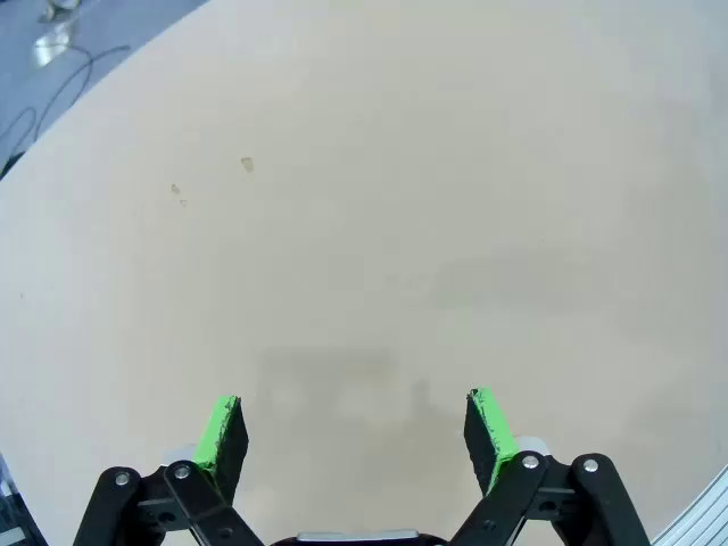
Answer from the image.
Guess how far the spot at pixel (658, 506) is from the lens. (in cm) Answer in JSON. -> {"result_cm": 20.9}
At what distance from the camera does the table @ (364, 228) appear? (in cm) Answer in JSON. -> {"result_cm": 26.1}
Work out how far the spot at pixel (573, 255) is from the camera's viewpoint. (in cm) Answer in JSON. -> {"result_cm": 24.5}
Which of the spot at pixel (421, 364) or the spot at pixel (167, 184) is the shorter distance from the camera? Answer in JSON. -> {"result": "spot at pixel (421, 364)"}
